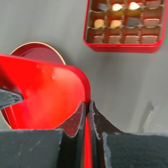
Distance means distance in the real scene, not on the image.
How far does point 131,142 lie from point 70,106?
0.496ft

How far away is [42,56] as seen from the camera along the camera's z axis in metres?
0.463

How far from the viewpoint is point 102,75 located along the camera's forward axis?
0.377 m

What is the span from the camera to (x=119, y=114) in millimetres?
351

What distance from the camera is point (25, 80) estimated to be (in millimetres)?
217

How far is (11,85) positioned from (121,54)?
0.873ft

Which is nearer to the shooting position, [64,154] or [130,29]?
[64,154]

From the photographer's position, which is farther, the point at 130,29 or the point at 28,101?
the point at 130,29

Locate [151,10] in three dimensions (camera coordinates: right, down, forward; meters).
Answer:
(0.154, -0.169, 0.306)

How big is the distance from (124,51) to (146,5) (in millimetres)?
124

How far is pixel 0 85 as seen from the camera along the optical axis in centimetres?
24.4

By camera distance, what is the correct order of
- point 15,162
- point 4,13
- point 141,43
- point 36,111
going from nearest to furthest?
point 15,162, point 36,111, point 141,43, point 4,13

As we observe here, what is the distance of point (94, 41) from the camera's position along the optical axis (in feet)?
1.267

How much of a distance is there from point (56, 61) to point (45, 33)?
0.113 m

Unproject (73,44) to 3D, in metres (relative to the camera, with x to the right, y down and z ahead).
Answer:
(-0.031, -0.122, 0.421)

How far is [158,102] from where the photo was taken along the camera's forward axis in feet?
1.036

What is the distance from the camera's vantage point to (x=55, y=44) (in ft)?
1.471

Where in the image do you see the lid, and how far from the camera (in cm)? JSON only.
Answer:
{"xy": [46, 94], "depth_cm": 20.4}
